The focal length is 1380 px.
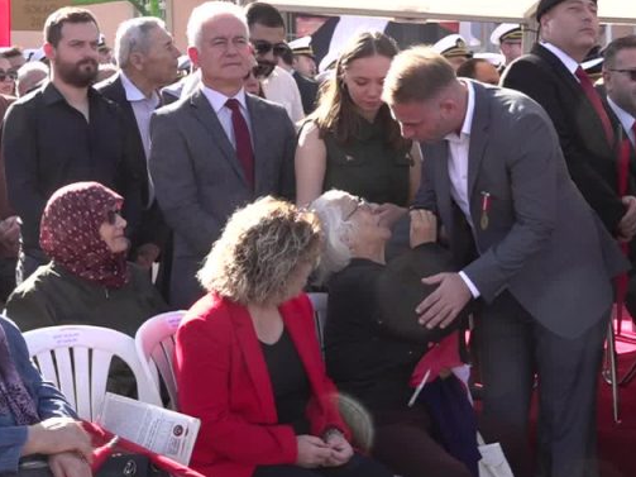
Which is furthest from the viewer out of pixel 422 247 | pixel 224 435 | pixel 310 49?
pixel 310 49

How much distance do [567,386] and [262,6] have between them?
272 centimetres

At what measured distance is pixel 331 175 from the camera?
5.47m

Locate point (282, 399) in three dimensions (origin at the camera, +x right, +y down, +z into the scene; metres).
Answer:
(-0.12, 0.53, 4.53)

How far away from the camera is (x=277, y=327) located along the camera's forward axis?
4529 millimetres

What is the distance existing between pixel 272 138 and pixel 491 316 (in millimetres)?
1179

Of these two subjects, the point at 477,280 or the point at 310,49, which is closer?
the point at 477,280

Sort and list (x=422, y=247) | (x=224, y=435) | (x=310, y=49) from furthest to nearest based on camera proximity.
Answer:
1. (x=310, y=49)
2. (x=422, y=247)
3. (x=224, y=435)

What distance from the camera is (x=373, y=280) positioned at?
4773 millimetres

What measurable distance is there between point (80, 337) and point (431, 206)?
4.92 feet

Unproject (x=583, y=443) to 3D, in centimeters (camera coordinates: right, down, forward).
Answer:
(101, 78, 525)

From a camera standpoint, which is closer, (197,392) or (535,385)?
(197,392)

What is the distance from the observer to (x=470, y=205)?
5061 mm

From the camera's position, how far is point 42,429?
12.2ft

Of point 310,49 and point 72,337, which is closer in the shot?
point 72,337

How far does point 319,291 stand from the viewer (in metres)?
5.39

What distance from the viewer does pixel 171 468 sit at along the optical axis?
3979 millimetres

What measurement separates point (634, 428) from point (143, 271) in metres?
2.43

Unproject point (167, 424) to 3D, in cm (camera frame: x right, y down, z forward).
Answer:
(-45, 55, 407)

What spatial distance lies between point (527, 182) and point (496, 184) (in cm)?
12

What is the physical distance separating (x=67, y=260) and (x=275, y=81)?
9.66 feet

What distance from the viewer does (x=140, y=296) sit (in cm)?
492

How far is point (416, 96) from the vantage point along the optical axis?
4.83 meters
